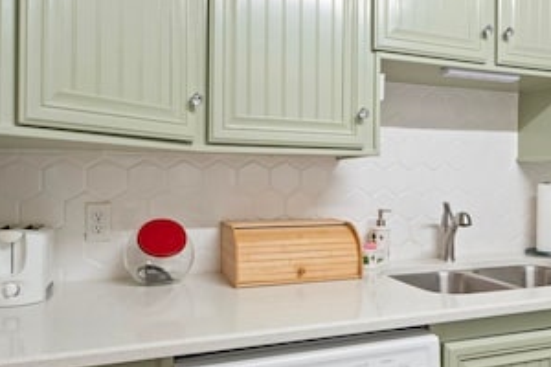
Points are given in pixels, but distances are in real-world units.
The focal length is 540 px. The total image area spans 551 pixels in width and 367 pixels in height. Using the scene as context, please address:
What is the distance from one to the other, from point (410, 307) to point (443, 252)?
811 millimetres

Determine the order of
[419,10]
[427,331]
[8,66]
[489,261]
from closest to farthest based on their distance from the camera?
[8,66]
[427,331]
[419,10]
[489,261]

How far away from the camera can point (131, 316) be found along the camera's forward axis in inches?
52.0

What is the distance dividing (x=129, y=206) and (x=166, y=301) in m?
0.42

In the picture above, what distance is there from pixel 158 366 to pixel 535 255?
1710 millimetres

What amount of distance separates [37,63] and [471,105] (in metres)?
1.67

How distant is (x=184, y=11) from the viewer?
1387mm

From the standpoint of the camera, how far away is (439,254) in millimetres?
2129

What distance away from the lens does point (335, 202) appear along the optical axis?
199cm

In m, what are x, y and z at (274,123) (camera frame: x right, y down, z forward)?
(0.00, -0.17, 1.53)

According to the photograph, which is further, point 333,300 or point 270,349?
point 333,300

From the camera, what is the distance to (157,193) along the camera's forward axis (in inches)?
70.6

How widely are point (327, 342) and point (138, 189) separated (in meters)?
0.83

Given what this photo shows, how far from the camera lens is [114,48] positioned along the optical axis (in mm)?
1276

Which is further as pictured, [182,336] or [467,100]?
[467,100]

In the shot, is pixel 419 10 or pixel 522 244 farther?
pixel 522 244

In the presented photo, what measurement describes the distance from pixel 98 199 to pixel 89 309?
0.44 meters

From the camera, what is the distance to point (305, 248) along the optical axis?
1693 millimetres

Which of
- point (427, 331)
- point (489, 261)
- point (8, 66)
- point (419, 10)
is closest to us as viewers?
point (8, 66)

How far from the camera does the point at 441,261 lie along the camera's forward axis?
2090 millimetres

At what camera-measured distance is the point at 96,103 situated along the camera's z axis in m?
1.25

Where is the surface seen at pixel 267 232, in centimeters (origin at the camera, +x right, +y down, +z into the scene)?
(-2, 15, 170)

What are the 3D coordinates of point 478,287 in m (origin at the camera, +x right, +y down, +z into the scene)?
(0.74, 0.37, 1.91)
